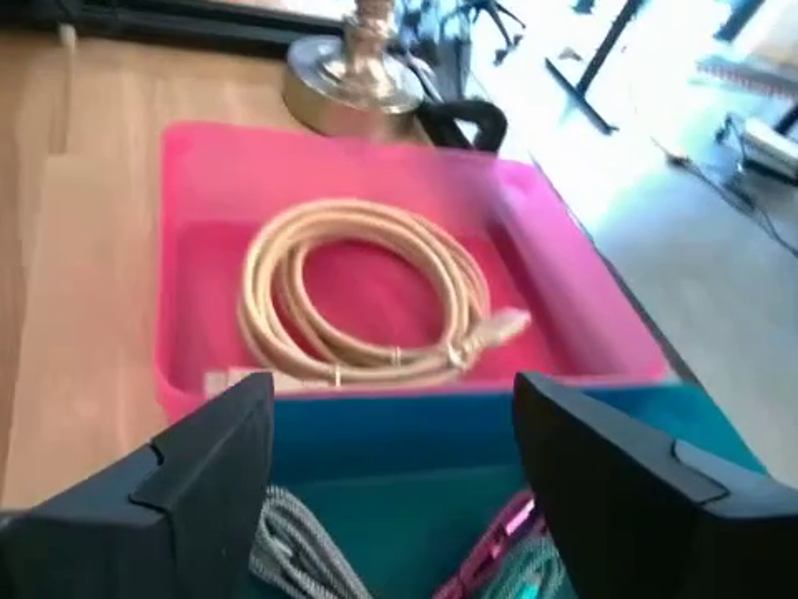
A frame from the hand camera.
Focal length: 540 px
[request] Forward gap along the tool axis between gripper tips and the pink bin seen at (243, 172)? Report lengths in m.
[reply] Approx. 0.266 m.
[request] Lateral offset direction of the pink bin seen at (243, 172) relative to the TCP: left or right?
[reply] left
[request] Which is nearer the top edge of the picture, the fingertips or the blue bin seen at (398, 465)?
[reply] The fingertips are closer to the top edge than the blue bin seen at (398, 465).
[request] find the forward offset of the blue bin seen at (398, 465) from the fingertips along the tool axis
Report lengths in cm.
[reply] 12.7 cm ahead.
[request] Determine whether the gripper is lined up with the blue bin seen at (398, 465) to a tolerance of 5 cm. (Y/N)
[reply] N
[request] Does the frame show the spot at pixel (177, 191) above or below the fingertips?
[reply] The spot at pixel (177, 191) appears above the fingertips in the frame.
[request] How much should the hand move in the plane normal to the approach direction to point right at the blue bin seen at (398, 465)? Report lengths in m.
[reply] Move the gripper 0.012 m right and 0.115 m down.
